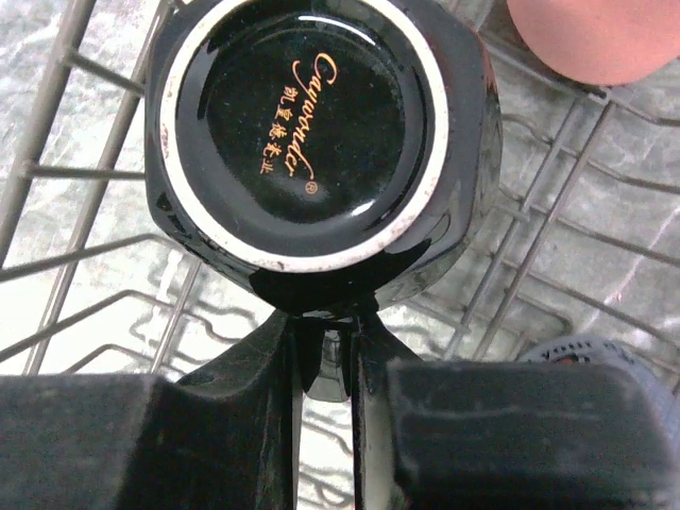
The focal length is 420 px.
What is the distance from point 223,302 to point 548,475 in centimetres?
19.2

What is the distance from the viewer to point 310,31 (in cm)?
8.8

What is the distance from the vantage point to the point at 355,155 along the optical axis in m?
0.09

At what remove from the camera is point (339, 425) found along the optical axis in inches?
8.49

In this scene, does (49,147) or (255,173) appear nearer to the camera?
(255,173)

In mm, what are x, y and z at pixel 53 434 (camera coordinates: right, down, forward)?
(-22, 13, 31)

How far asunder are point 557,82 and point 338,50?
5.66 inches

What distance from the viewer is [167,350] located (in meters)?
0.21

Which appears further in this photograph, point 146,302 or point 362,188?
point 146,302

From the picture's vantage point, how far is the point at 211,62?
8.9cm

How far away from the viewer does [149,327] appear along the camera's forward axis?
0.681ft

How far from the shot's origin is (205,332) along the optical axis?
8.20 inches

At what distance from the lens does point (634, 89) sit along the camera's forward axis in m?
0.19

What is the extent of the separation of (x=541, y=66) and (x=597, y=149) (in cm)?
4.8

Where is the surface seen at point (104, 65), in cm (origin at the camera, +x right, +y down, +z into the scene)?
(-11.2, -8.6, 19.0)

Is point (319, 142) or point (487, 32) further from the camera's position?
point (487, 32)

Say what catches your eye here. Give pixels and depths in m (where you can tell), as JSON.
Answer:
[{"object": "upturned black cup", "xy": [307, 117], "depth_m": 0.089}, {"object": "grey-blue cup", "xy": [595, 351], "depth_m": 0.181}, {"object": "pink tumbler", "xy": [595, 38]}]

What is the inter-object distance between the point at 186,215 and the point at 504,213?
6.18 inches
